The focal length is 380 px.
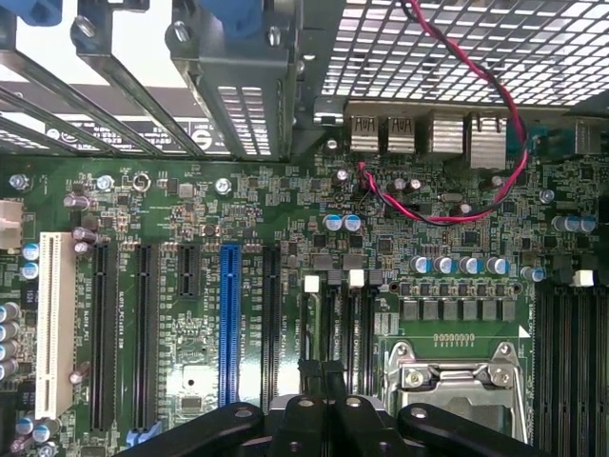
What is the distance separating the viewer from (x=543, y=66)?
125 mm

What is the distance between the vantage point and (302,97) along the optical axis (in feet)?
0.515

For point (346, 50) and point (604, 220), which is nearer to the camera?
point (346, 50)

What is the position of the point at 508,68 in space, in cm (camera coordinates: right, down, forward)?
(7.0, -5.6, 12.7)

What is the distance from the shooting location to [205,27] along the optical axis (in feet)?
0.266

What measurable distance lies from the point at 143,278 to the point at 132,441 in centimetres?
7.5

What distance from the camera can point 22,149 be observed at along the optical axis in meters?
0.173

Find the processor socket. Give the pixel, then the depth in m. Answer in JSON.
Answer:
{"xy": [457, 381], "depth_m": 0.190}

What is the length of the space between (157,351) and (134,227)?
2.51 inches

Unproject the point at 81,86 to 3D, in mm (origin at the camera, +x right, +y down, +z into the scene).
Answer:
(-61, -40, 102)

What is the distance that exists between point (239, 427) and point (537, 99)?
0.550 ft

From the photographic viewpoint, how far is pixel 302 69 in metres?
0.114

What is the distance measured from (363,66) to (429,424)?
11.3 cm

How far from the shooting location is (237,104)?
0.109m

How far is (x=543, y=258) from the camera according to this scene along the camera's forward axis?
20.0 centimetres

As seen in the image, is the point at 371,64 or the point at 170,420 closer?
the point at 371,64

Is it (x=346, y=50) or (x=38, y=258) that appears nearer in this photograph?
(x=346, y=50)

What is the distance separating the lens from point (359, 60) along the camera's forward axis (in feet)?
0.408
